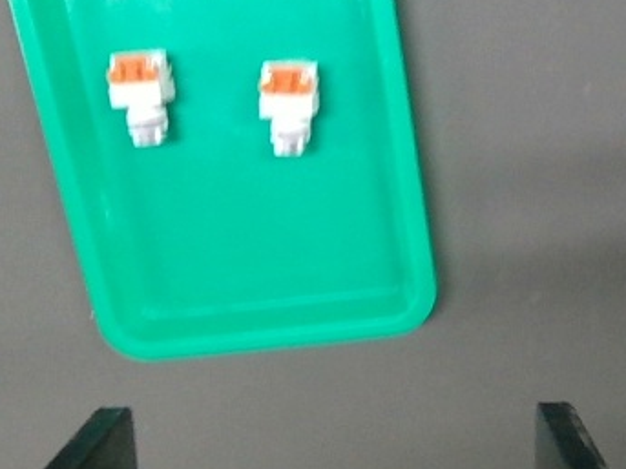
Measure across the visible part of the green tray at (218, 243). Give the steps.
Actual size ≈ 26.4 cm
Opposite edges: (50, 152), (406, 87)
Size in pixels = √((406 - 50)² + (152 - 87)²) = 362 px
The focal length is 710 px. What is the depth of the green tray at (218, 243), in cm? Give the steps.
Depth = focal length × actual size / size in pixels = 710 × 26.4 / 362 = 51.8 cm
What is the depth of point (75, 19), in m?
0.516
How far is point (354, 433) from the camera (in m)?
0.584
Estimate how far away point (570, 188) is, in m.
0.515
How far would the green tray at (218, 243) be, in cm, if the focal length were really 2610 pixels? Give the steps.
Depth = focal length × actual size / size in pixels = 2610 × 26.4 / 362 = 190.3 cm
